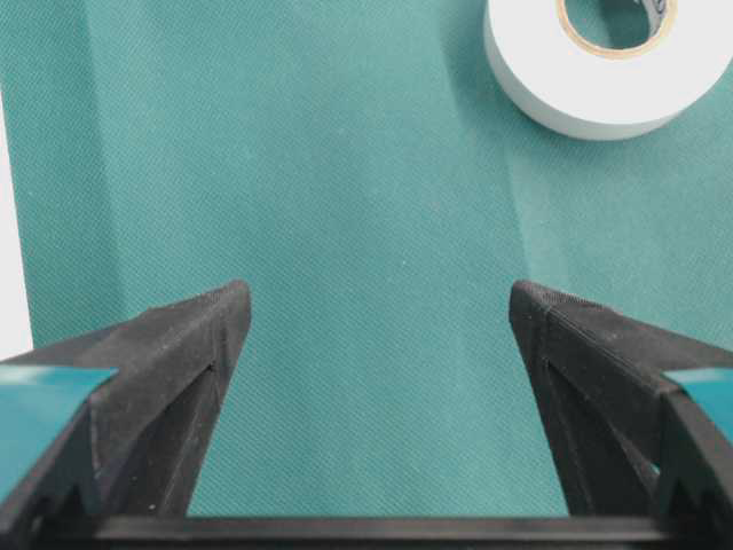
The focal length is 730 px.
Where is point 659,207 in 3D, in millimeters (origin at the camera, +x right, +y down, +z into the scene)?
(97, -20, 232)

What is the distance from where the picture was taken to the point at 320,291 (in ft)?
0.764

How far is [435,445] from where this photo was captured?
8.88 inches

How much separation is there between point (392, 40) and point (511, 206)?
68 millimetres

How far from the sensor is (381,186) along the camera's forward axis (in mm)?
236

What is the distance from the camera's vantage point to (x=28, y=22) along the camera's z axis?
0.247 meters

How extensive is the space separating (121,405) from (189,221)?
0.136 meters

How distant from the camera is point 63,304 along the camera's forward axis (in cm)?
23.6

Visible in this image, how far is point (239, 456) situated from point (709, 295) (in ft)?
0.510

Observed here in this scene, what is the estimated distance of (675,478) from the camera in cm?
8.5

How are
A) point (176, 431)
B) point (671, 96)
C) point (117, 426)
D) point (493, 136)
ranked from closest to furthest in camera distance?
1. point (117, 426)
2. point (176, 431)
3. point (671, 96)
4. point (493, 136)

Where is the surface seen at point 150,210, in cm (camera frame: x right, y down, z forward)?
(-6.6, -2.0, 23.8)

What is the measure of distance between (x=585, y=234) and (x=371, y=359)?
79mm

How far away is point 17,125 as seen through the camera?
0.243 meters

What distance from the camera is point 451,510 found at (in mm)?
223

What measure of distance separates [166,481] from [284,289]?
0.110m

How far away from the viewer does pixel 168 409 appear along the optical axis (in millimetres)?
140

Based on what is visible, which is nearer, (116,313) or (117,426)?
(117,426)

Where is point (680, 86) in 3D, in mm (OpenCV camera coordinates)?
(98, -55, 216)

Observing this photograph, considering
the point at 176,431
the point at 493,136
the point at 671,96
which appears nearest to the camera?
the point at 176,431

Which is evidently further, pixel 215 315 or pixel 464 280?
pixel 464 280

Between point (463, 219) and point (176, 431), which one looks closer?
point (176, 431)

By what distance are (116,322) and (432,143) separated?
118mm
